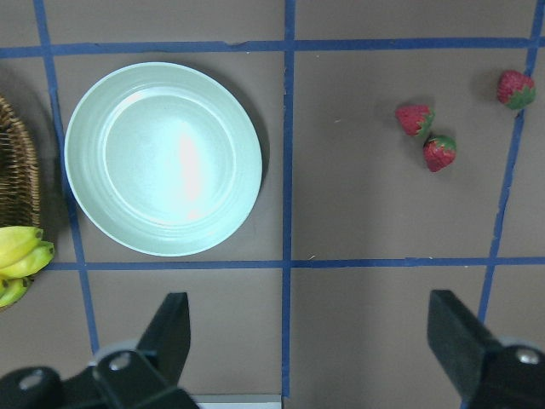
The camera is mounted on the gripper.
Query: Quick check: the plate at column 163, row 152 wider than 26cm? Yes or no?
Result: no
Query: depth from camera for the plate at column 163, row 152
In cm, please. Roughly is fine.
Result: It's 41cm away.
